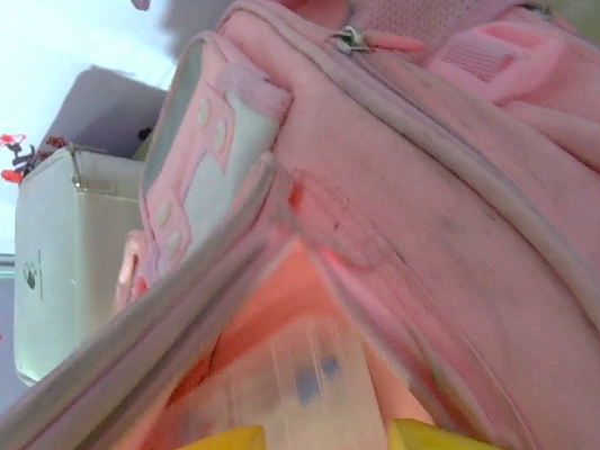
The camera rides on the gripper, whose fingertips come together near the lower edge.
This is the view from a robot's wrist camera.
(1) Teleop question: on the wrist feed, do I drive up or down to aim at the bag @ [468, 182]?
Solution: That's a move up.
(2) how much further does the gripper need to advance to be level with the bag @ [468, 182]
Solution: Estimated 1.9 inches.
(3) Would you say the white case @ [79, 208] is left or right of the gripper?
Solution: The answer is left.
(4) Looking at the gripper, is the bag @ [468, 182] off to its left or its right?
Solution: right
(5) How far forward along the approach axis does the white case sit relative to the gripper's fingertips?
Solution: Estimated 12.6 inches.
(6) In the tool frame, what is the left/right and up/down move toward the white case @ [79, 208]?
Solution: Move the gripper 8.8 inches to the left and 1.8 inches down.
